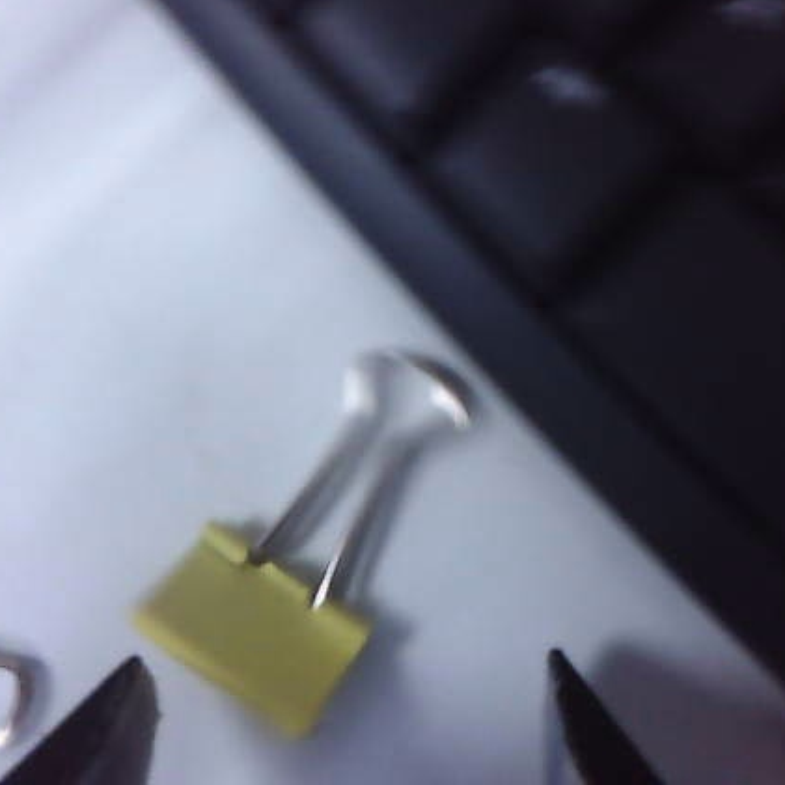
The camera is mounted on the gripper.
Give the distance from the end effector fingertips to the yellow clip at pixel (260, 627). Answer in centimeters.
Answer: Roughly 1.8 centimeters.
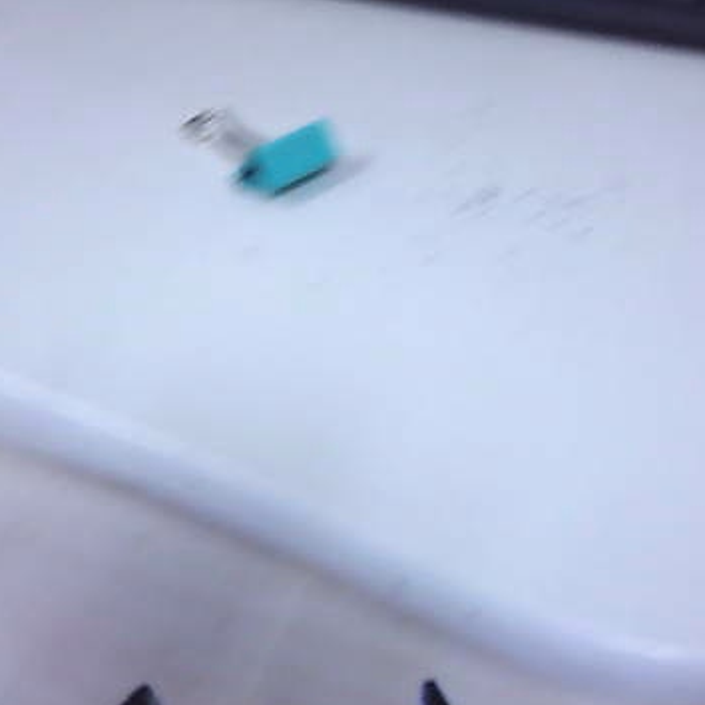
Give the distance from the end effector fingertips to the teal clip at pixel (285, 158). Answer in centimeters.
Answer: Roughly 17.0 centimeters.
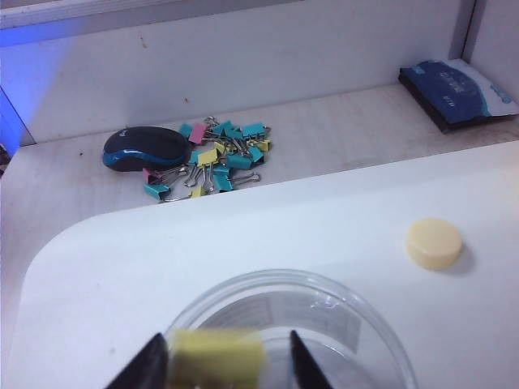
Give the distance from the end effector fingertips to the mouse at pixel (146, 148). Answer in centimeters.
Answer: Roughly 34.8 centimeters.
